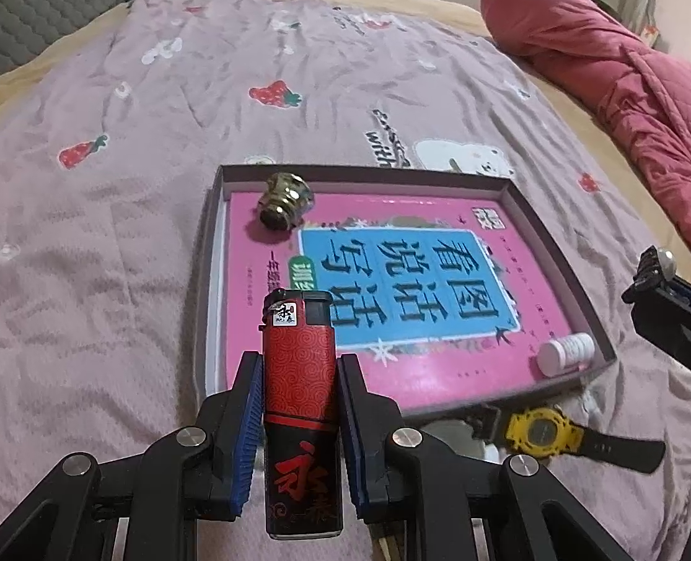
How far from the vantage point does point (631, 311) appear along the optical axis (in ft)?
1.13

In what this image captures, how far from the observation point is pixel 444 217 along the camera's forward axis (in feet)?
1.19

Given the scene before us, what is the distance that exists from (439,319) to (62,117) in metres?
0.49

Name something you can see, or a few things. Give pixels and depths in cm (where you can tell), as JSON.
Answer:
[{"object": "shallow grey cardboard box lid", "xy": [567, 268], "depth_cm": 30.7}, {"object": "brass-coloured metal threaded fitting", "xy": [282, 203], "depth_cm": 28.5}, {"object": "rolled pink quilt", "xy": [639, 101]}, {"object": "small white plastic bottle", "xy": [566, 353], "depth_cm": 24.6}]

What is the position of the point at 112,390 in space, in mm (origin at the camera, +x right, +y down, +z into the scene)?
(-136, 67, 190)

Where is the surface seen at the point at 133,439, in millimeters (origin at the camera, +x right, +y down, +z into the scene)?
(-118, 93, 180)

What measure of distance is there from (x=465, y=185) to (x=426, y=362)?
0.21m

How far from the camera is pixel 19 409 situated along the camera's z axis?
16.5 cm

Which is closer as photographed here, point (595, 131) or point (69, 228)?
point (69, 228)

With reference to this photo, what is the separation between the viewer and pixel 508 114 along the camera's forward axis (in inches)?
22.86

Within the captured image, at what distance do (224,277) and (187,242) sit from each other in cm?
4.8

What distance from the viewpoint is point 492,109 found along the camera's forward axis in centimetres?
54.6

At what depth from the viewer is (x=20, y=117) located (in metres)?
0.33

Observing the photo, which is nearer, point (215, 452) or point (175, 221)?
point (215, 452)

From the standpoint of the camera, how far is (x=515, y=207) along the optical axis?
14.71 inches

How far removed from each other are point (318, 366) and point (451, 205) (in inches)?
12.01

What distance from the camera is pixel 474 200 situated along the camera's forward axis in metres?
0.39

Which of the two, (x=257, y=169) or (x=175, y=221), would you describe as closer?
(x=175, y=221)
